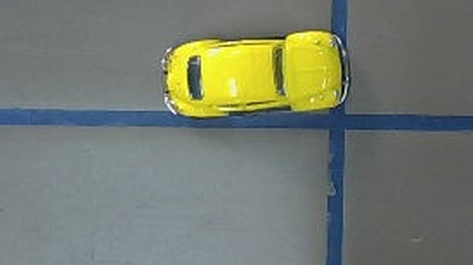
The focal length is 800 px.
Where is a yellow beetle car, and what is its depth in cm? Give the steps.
Pixel: (215, 78)
Opposite edges: (163, 80), (346, 68)
Size in the image = √((346 − 163)² + (80 − 68)²) = 183 px
Physical size ≈ 11.1 cm
Distance = focal length × physical size / size in the image = 800 × 11.1 / 183 = 48.5 cm
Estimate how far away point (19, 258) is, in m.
0.502
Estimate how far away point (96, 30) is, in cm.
50.2
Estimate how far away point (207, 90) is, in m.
0.468
